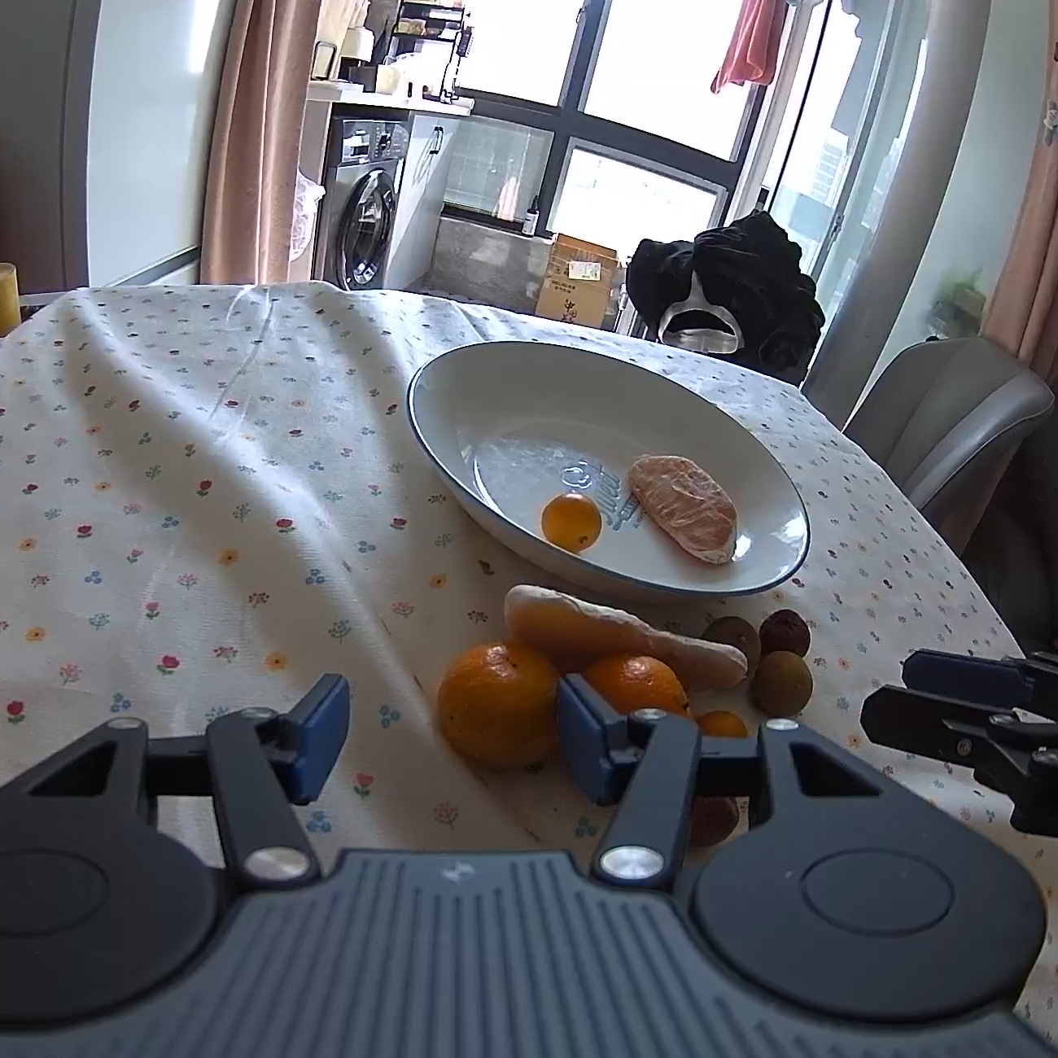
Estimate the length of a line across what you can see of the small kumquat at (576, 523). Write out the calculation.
Actual span ≈ 2.6 cm
Endpoints: (542, 509), (600, 534)
Span in pixels = √((600 − 542)² + (534 − 509)²) = 63 px
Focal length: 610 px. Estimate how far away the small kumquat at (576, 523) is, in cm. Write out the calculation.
Distance = focal length × actual span / span in pixels = 610 × 2.6 / 63 = 25.2 cm
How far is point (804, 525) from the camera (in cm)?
26.1
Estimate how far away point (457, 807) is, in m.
0.17
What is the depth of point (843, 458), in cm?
43.6
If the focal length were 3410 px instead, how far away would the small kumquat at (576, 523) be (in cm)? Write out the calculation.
Distance = focal length × actual span / span in pixels = 3410 × 2.6 / 63 = 140.7 cm
